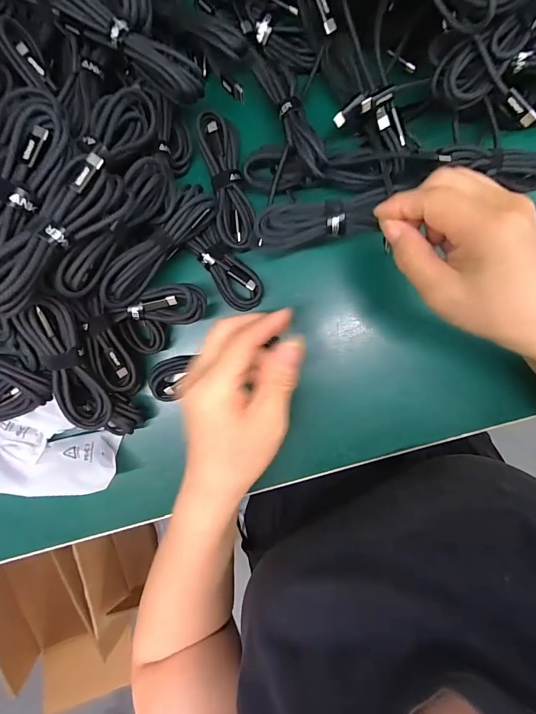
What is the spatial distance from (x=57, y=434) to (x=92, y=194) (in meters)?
0.21

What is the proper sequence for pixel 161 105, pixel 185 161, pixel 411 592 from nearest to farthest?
pixel 411 592
pixel 161 105
pixel 185 161

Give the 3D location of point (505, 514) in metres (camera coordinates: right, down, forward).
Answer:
(0.142, 0.094, 0.209)

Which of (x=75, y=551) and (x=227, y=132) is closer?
(x=227, y=132)

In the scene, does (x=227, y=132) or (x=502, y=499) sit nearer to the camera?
(x=502, y=499)

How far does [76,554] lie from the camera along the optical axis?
69.6 cm

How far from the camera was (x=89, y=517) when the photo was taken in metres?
0.33

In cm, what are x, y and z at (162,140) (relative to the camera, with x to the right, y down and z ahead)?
(-8.0, -16.5, 26.7)

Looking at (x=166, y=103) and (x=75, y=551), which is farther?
(x=75, y=551)

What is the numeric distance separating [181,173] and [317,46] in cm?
14.1

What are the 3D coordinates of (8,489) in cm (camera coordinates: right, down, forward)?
(-22.1, 11.3, 29.9)

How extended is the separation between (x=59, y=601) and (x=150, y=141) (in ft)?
3.36

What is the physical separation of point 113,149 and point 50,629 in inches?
41.11

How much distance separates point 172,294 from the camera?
26.7 cm

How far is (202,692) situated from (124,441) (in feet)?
0.64

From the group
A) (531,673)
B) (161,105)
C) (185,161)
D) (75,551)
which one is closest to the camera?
(531,673)

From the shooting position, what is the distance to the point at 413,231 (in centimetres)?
21.1

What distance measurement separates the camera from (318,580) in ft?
0.77

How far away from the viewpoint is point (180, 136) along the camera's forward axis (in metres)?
0.29

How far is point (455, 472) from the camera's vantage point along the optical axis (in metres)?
0.25

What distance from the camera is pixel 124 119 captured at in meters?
0.25

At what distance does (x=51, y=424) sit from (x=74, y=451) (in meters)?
0.03

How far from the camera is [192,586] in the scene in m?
0.25
